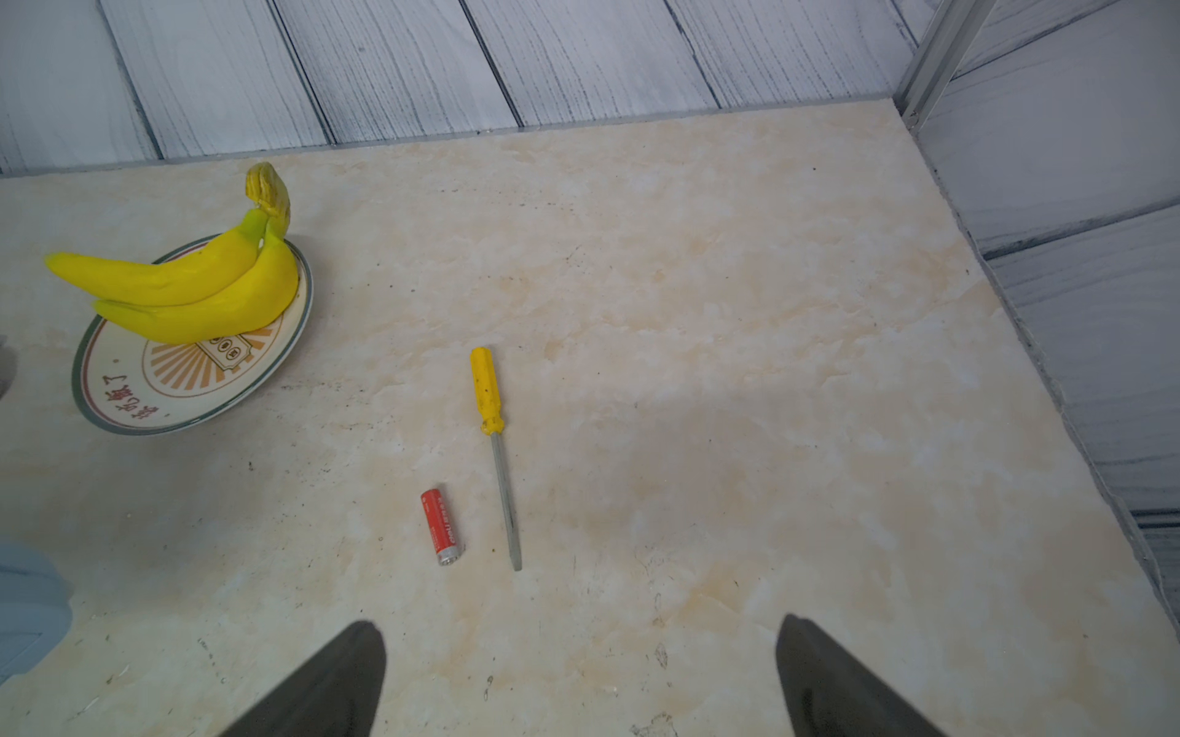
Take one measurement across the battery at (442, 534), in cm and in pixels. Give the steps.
Real span ~ 4.7 cm
Opposite edges: (429, 489), (451, 562)
Span in pixels = sqrt((451 - 429)**2 + (562 - 489)**2) = 76 px
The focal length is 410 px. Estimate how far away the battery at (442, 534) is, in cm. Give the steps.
Distance = focal length * real span / span in pixels = 410 * 4.7 / 76 = 25.4 cm
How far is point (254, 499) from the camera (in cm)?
30.4
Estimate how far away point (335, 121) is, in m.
0.49
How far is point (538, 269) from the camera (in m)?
0.38
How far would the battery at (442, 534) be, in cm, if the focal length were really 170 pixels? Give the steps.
Distance = focal length * real span / span in pixels = 170 * 4.7 / 76 = 10.5 cm
